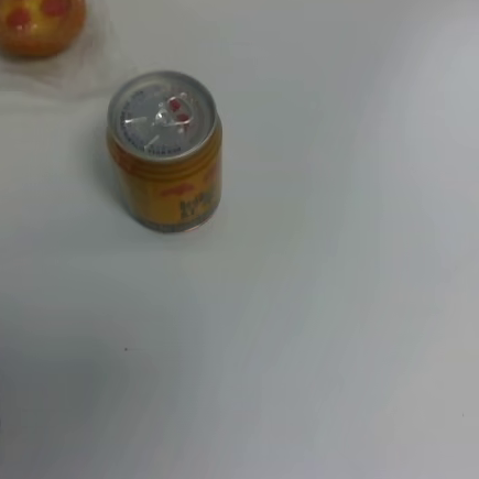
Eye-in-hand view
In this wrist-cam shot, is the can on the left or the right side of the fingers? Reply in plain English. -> I'm going with left.
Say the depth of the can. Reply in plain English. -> About 35.8 centimeters.
